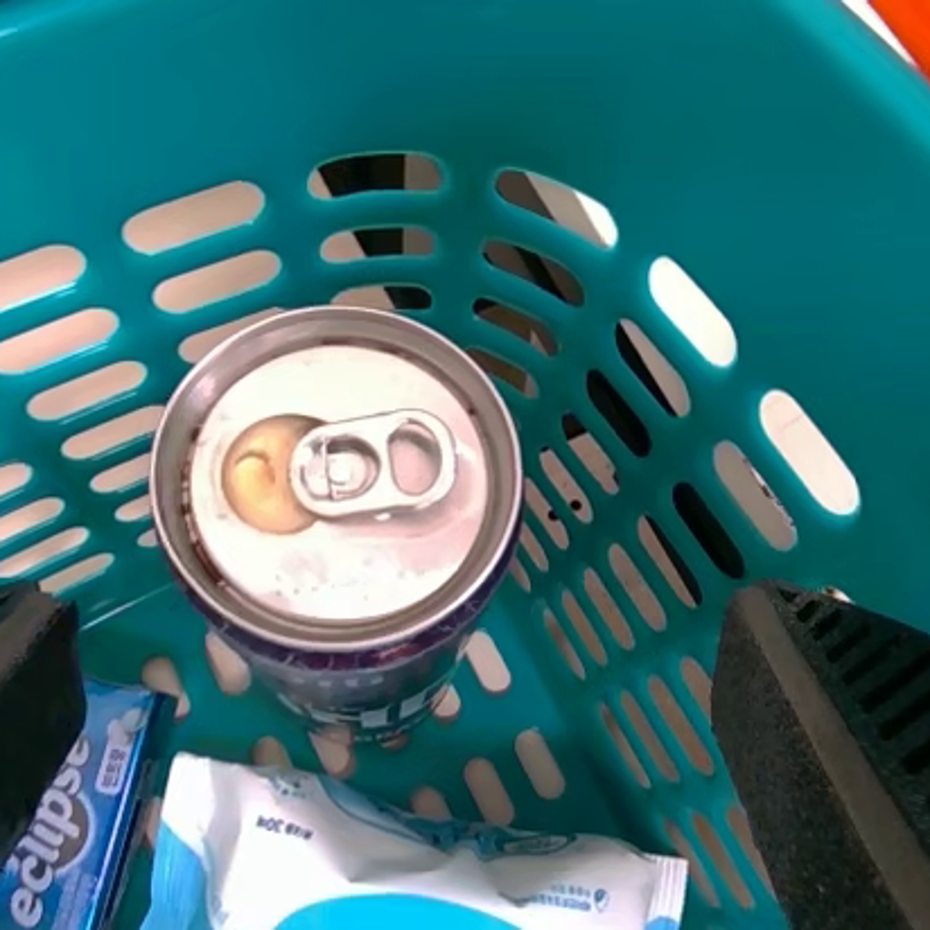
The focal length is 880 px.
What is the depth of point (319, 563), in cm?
12.9
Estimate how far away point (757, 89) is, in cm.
11.2
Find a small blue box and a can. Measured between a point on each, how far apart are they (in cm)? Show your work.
Small blue box: pixel (44, 924), depth ~ 22.5 cm
Can: pixel (339, 472), depth ~ 13.2 cm
Difference in the image plane ~ 14.2 cm
Depth difference = 22.5 - 13.2 = 9.3 cm
Total distance = sqrt(difference in the image plane**2 + depth difference**2) = sqrt(14.2**2 + 9.3**2) = 17.0 cm
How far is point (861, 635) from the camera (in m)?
0.100
